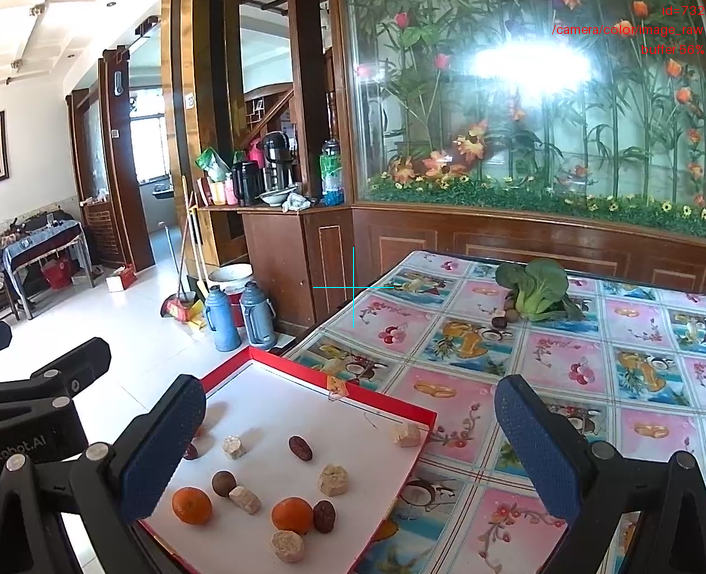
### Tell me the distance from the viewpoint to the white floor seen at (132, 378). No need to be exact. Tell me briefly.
1.5 m or so.

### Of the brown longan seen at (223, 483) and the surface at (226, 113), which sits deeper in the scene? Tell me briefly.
I think the surface at (226, 113).

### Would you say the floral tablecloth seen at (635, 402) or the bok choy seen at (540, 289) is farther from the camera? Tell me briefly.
The bok choy lies farther out.

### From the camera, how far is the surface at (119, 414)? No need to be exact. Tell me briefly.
The surface at (119, 414) sits about 1.3 m away.

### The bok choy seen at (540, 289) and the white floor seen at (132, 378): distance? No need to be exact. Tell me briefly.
Roughly 1.9 m in a straight line.

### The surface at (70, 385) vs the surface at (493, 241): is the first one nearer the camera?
yes

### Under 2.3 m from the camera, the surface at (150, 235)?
no

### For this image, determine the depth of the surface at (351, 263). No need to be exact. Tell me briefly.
About 1.7 m from the camera.

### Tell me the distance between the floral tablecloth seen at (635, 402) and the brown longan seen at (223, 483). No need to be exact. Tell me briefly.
Best guess: 0.5 m.

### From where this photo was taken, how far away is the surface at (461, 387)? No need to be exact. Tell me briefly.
The camera is 0.4 m from the surface at (461, 387).

